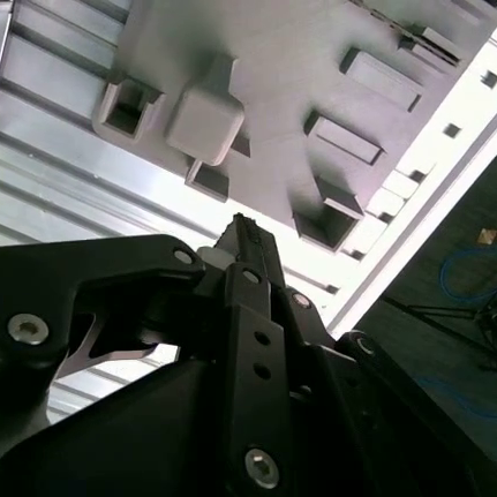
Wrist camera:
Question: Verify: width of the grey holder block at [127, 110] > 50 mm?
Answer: No.

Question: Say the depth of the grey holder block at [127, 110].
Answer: 318 mm.

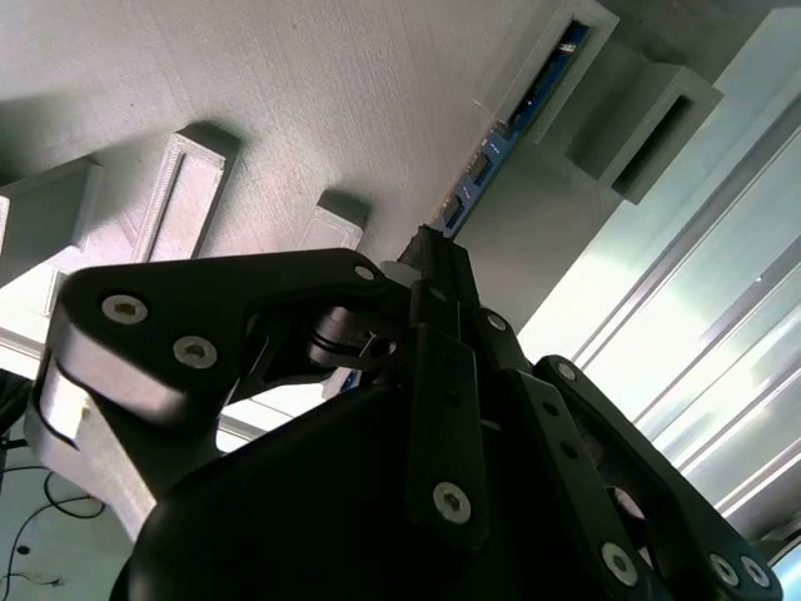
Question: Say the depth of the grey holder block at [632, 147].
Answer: 135 mm.

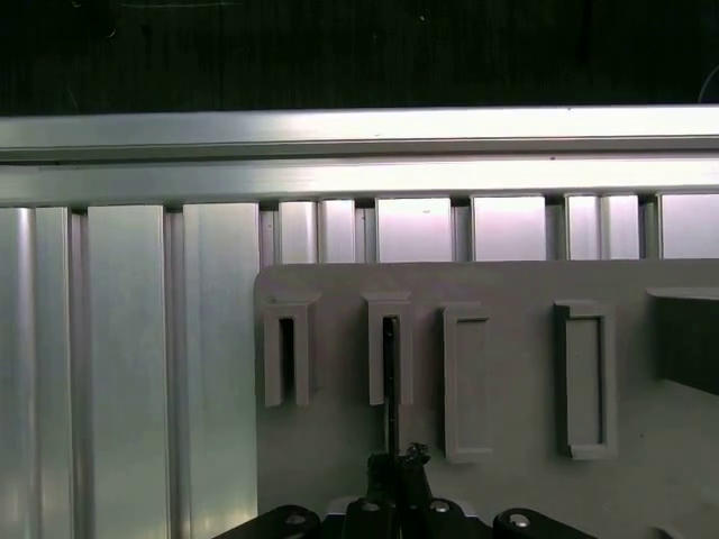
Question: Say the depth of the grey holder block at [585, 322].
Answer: 170 mm.

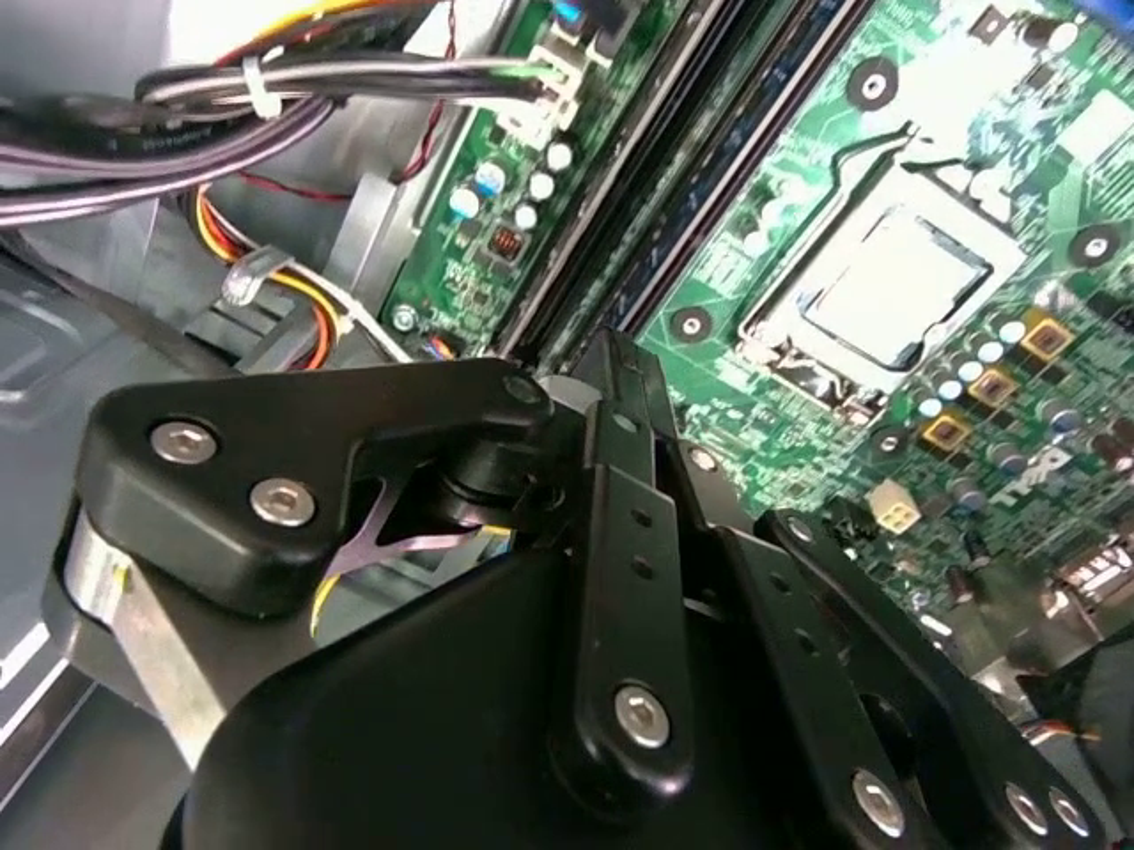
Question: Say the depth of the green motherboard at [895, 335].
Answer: 195 mm.

